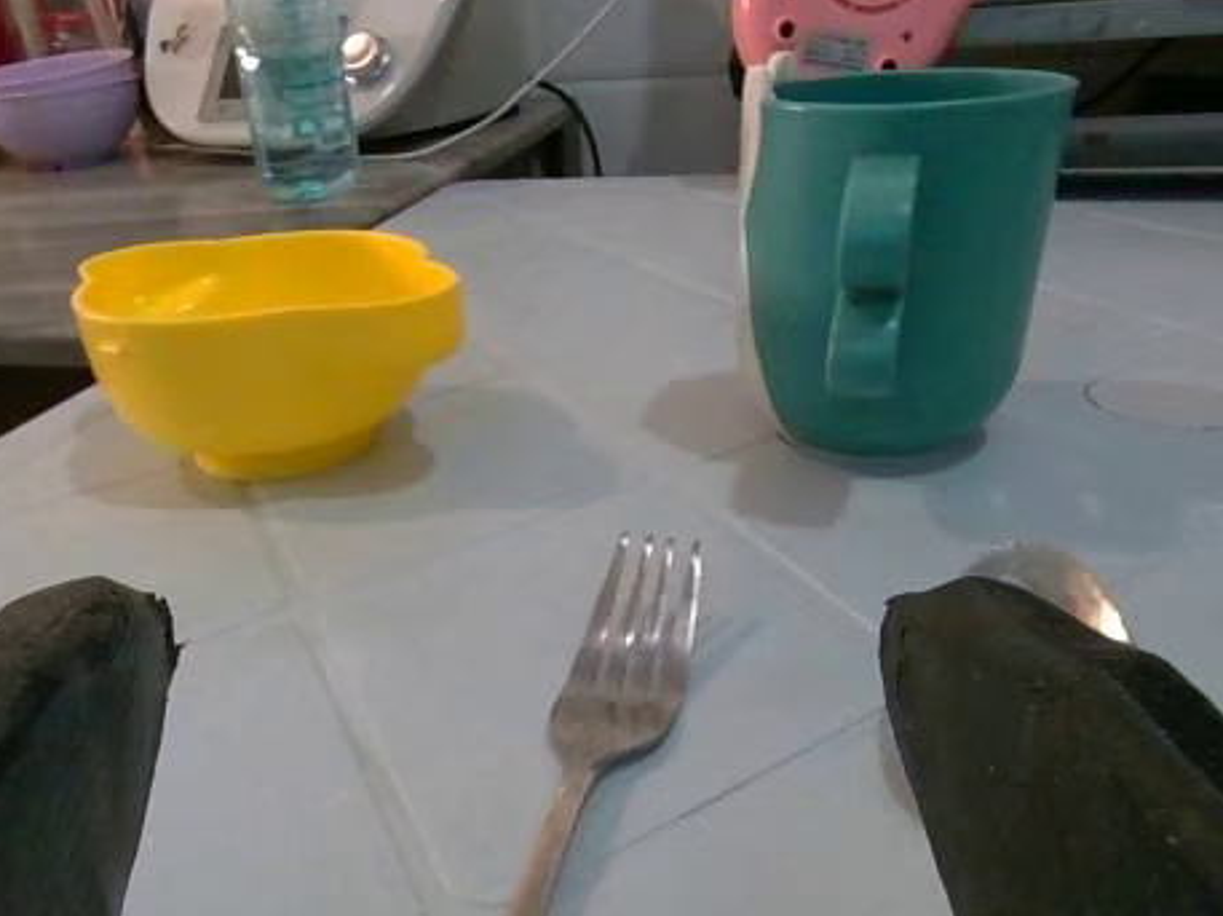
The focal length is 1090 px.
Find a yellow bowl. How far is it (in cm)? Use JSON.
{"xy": [263, 354], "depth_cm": 28.8}
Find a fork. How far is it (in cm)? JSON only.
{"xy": [619, 703], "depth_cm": 21.2}
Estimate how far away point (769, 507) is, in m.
0.287
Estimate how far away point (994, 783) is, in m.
0.081
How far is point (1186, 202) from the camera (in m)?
0.531
